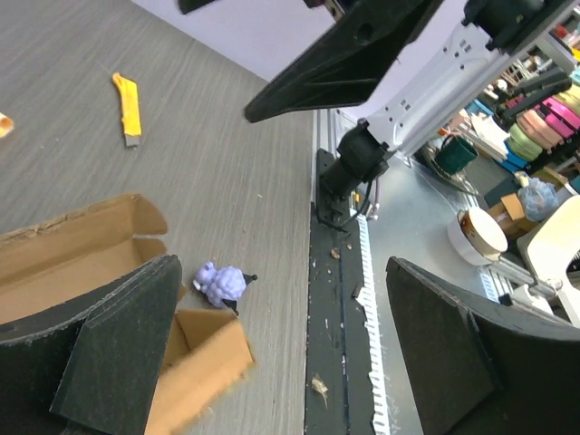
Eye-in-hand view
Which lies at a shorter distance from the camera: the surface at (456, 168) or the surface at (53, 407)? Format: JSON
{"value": "surface at (53, 407)"}
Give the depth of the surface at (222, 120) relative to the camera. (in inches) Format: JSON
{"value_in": 24.7}
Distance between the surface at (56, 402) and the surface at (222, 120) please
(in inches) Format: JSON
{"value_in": 23.7}
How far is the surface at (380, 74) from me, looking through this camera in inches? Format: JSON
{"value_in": 8.1}
